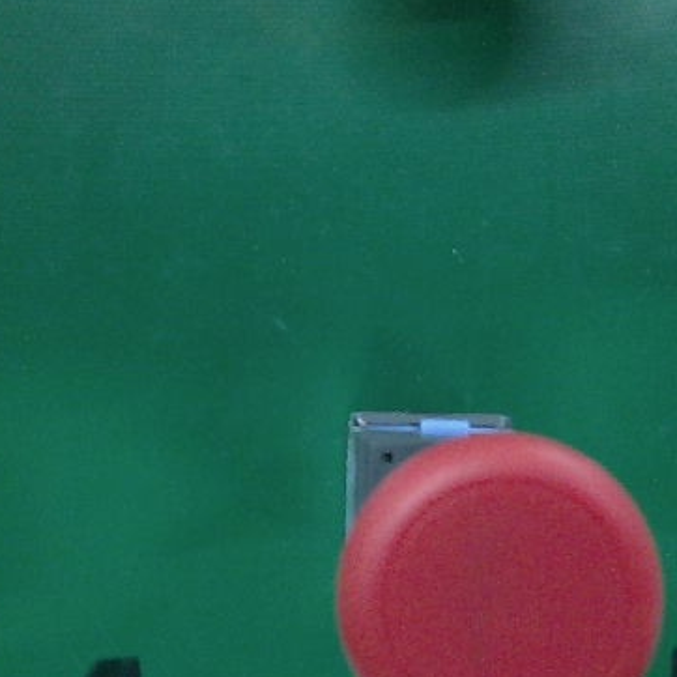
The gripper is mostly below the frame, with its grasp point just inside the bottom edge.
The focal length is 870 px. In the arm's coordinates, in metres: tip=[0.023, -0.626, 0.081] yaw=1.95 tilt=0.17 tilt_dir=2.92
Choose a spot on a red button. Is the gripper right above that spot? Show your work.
Red button: pixel (502, 578)
Spot straight below the gripper: (401, 673)
Gap right in the picture ≈ 0.009 m
Gap up in the picture ≈ 0.025 m
Picture right, in the arm's axes = (cos(yaw), sin(yaw)) = (cos(1.95), sin(1.95)) = (-0.370, 0.929)
Picture up, in the arm's axes = (-sin(yaw), cos(yaw)) = (-0.929, -0.370)
Move = gap right * picture right + gap up * picture up = 0.009 * (-0.370, 0.929) + 0.025 * (-0.929, -0.370) = (-0.027, -0.001) m
New position = tip + move = (0.023, -0.626) + (-0.027, -0.001) = (-0.004, -0.627) m
Distance to move = sqrt((-0.027)^2 + (-0.001)^2) = 0.027 m
Lined up (within 0.02 m)? 0.027 >= 0.02, so no
